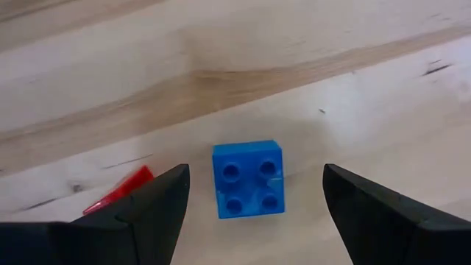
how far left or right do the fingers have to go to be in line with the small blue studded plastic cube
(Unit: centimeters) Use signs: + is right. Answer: -0.5
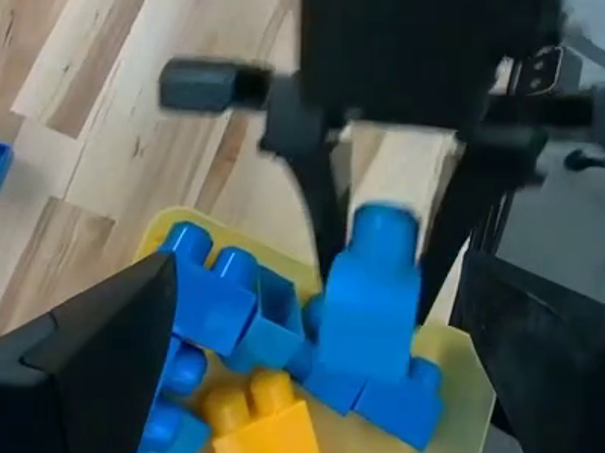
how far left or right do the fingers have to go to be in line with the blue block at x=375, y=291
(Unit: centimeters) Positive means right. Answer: +2.5
